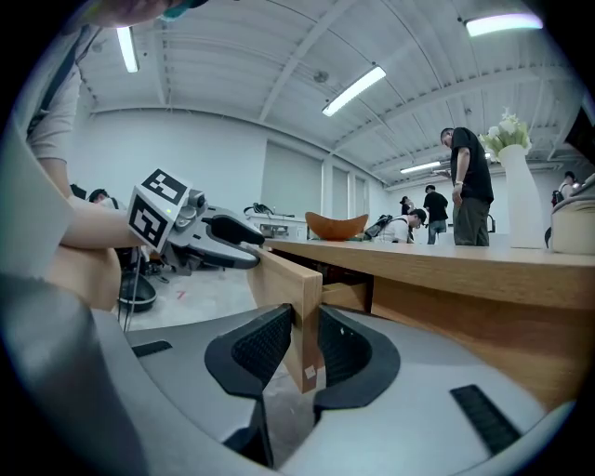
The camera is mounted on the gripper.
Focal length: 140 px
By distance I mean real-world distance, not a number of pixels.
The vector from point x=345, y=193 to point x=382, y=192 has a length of 188 cm.
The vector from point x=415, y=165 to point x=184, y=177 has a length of 537 cm.
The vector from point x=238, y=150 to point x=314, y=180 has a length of 182 cm.
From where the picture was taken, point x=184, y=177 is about 180 cm away.
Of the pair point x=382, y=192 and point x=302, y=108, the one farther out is point x=382, y=192.
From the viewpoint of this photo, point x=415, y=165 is 310 cm away.
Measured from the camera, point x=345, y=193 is 387 cm away.
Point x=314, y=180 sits 327 cm from the camera.
